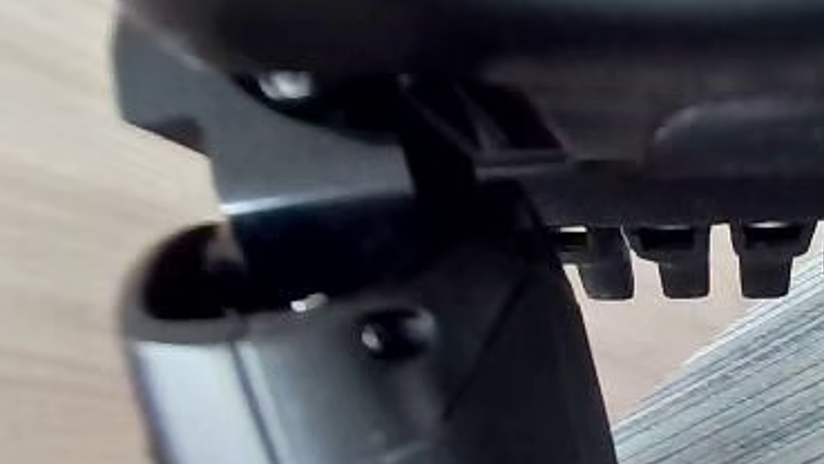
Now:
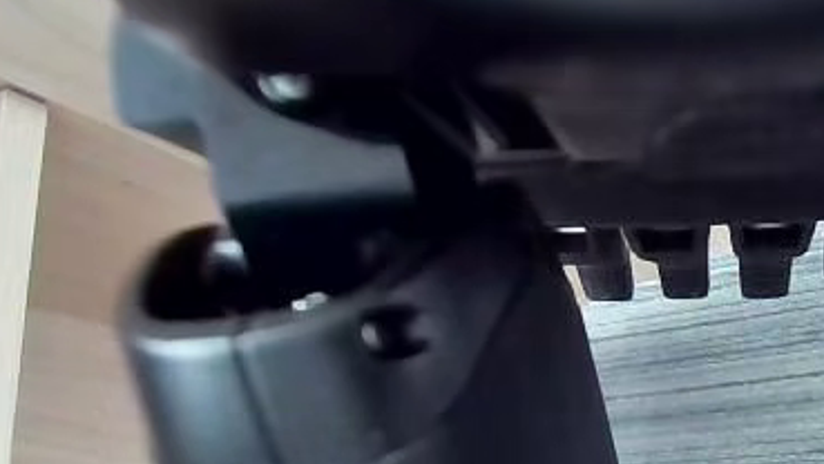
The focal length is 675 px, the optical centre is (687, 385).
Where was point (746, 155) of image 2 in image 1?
on the gripper
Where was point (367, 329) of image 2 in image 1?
on the gripper
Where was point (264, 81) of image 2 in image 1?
on the gripper
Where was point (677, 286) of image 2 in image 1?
on the gripper
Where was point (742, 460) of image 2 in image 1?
out of view
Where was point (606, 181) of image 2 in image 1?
on the gripper
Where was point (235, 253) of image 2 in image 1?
on the gripper
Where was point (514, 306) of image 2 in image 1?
on the gripper
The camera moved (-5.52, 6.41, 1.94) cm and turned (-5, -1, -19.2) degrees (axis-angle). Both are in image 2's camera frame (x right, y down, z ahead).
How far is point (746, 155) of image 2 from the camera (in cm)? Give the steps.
Same point in image 1: it moves with the camera, so can't triangulate
Estimated depth ≈ 6.1 cm
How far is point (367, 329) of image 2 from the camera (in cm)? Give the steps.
Same point in image 1: it moves with the camera, so can't triangulate
Estimated depth ≈ 4.8 cm
